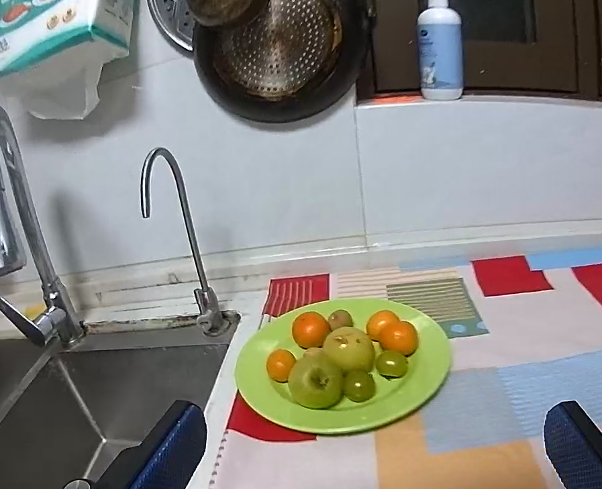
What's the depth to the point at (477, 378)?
35.8 cm

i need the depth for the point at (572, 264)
51.7 cm

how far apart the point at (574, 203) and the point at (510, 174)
12.7 cm

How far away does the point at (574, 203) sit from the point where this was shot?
54.1 cm

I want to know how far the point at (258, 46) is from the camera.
47.4 cm

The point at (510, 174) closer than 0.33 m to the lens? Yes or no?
no

